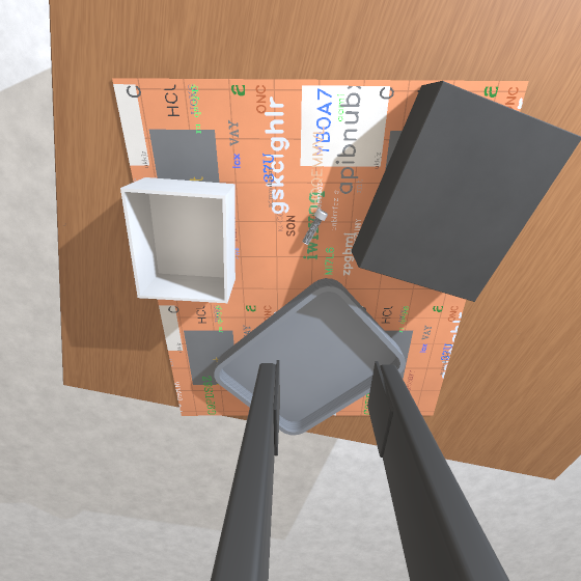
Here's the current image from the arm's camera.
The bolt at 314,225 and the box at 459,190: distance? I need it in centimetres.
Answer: around 13 cm
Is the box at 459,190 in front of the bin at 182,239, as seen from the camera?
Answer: yep
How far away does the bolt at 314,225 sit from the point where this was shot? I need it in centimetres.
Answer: around 34 cm
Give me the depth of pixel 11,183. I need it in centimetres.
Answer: around 95 cm
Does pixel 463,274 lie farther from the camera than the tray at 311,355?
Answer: nope
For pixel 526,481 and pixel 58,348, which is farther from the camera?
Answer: pixel 526,481
